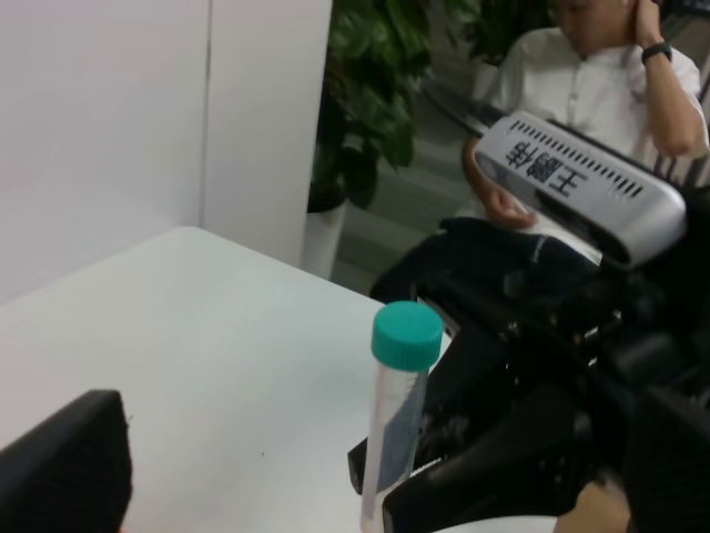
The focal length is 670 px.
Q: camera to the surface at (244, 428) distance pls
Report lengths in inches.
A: Depth: 22.9 in.
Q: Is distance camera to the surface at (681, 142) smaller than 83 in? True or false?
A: True.
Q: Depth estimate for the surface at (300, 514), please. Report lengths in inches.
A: Depth: 20.2 in.
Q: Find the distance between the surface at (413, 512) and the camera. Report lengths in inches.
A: Maybe 8.5 in.
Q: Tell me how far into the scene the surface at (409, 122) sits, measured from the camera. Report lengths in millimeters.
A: Maybe 1455 mm.
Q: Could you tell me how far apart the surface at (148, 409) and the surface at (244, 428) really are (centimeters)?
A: Best guess: 8.4 cm.
